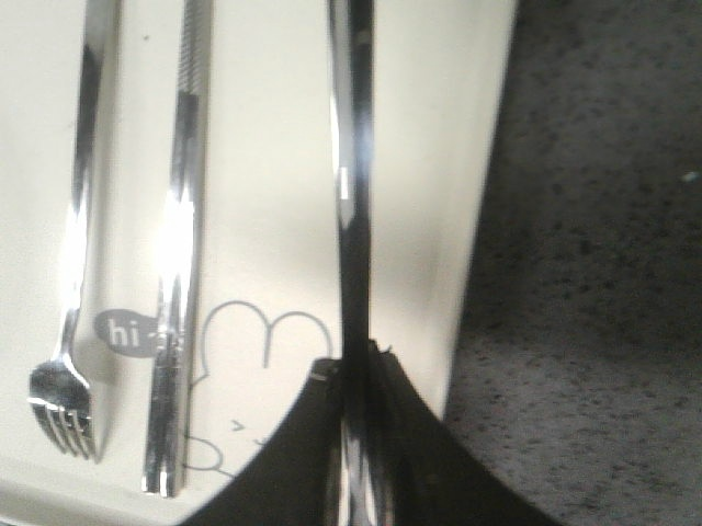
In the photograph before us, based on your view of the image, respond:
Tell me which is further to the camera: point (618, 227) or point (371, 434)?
point (618, 227)

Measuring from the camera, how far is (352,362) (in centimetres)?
11.3

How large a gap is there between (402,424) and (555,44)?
0.126 metres

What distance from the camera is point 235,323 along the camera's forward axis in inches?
7.62

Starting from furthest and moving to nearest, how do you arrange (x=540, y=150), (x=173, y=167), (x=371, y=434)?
(x=173, y=167)
(x=540, y=150)
(x=371, y=434)

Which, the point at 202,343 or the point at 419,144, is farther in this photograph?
the point at 202,343

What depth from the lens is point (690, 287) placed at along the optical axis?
0.166 meters

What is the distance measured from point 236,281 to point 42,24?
108 mm

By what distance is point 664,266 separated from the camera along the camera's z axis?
0.544ft

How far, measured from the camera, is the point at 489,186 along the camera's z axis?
0.169 meters

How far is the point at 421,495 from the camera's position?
6.6 cm

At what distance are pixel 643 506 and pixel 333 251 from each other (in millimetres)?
135

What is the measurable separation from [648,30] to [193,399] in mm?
192

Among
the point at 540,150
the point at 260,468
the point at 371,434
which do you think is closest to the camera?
the point at 260,468

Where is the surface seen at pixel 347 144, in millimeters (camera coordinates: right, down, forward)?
(0, -20, 104)

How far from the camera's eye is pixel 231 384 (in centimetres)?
19.9

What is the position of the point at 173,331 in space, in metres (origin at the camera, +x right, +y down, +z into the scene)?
(-0.064, 0.030, 0.198)

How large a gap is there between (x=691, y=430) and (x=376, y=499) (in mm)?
135

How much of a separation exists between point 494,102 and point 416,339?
0.079 meters

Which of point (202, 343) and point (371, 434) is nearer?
point (371, 434)

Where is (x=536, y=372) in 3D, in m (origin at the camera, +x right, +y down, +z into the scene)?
(0.062, 0.040, 0.179)

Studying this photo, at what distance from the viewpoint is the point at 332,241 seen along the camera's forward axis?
0.594ft

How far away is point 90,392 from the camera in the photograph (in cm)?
19.5
